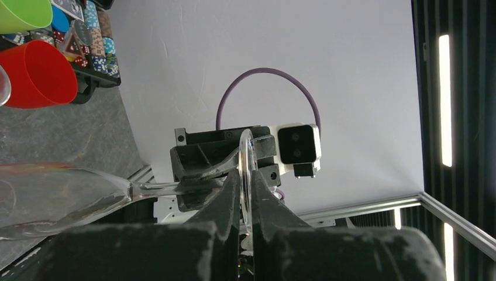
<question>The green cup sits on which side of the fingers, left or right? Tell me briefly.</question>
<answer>Left, no doubt.</answer>
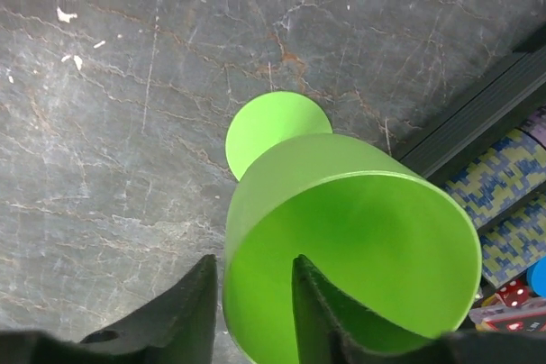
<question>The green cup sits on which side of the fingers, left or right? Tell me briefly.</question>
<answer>Right, no doubt.</answer>
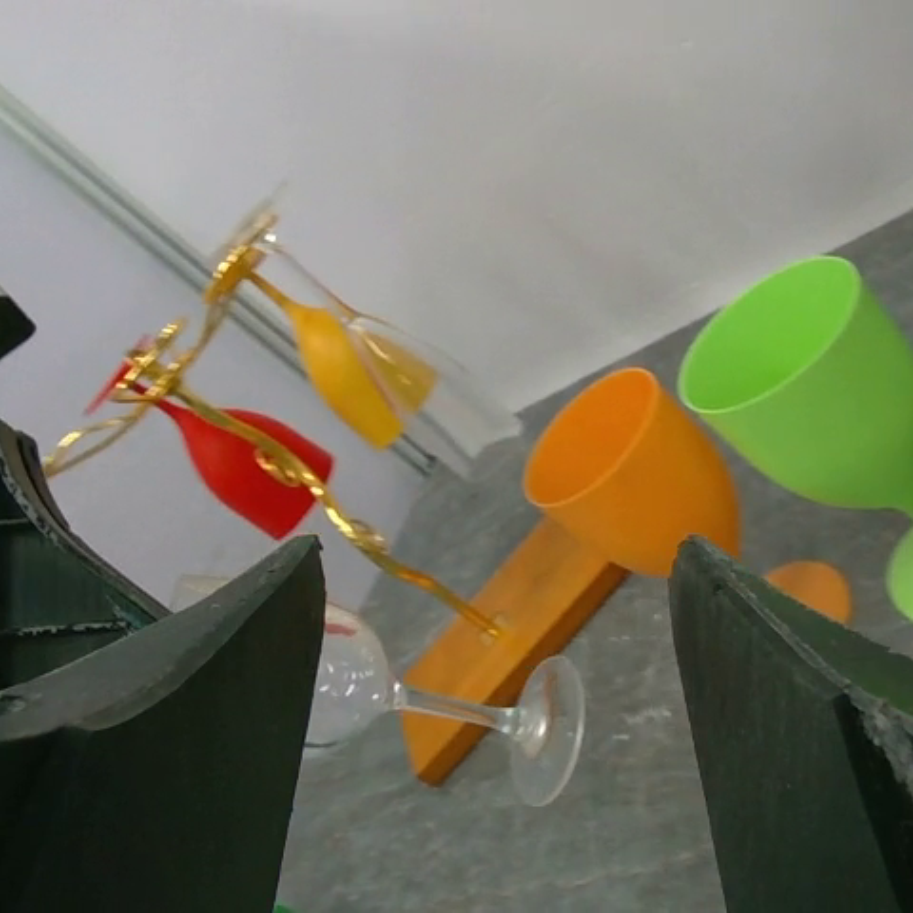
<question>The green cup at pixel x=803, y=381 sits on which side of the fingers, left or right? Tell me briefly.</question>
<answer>Right, no doubt.</answer>
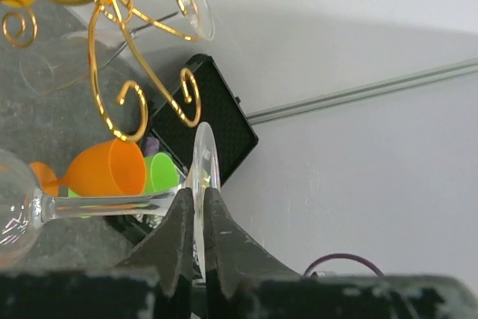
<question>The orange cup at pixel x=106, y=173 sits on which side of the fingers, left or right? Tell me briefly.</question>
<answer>Left, no doubt.</answer>
